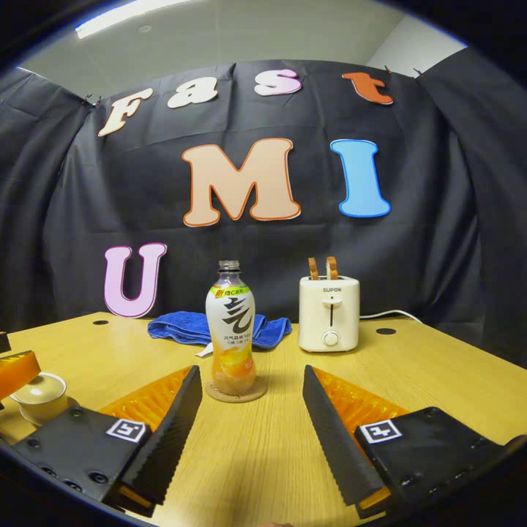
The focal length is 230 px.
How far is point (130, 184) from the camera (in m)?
0.78
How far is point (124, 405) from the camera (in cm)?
8.5
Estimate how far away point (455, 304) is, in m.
0.57
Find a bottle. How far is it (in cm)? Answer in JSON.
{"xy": [230, 298], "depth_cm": 27.2}
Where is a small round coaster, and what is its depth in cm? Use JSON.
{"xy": [259, 389], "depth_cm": 32.1}
